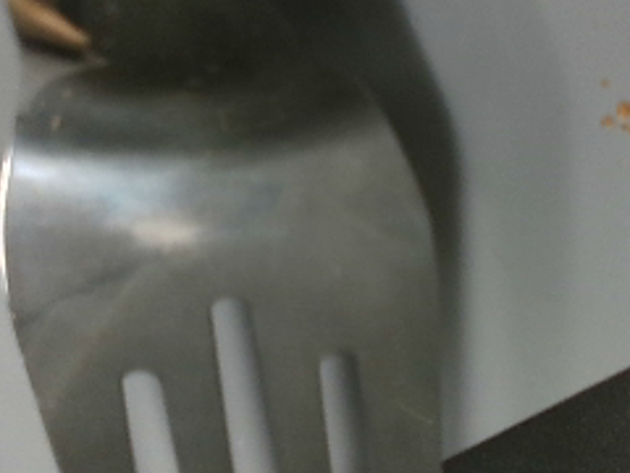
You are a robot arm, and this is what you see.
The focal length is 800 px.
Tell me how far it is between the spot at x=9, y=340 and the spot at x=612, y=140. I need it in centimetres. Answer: 7.8cm
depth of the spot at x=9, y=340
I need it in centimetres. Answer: 10.4cm
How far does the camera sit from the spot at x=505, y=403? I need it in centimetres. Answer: 12.0cm
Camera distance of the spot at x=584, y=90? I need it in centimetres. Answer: 9.1cm
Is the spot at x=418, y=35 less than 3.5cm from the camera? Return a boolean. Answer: false
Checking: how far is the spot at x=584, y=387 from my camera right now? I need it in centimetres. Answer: 11.9cm
